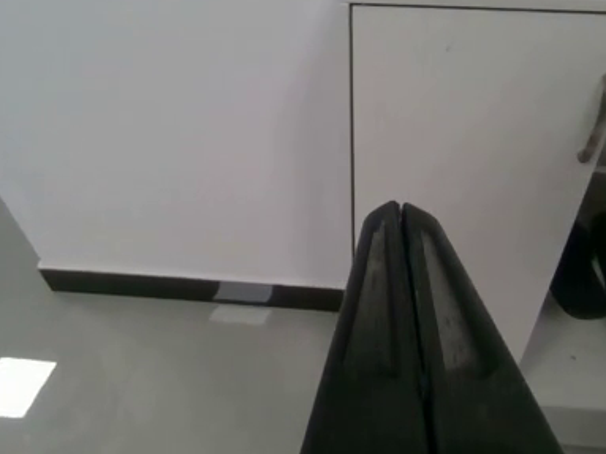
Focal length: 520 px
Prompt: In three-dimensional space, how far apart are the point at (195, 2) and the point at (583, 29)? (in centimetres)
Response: 47.7 cm or so.

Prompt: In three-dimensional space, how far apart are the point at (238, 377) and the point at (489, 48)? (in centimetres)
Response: 75.8 cm or so.

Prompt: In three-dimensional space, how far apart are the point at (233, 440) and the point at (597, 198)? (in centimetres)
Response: 73.4 cm or so.

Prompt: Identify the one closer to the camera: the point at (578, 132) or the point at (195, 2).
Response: The point at (578, 132), by the look of it.

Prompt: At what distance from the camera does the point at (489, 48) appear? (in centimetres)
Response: Depth: 45.4 cm.

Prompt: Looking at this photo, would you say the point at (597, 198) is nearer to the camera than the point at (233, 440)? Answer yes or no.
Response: Yes

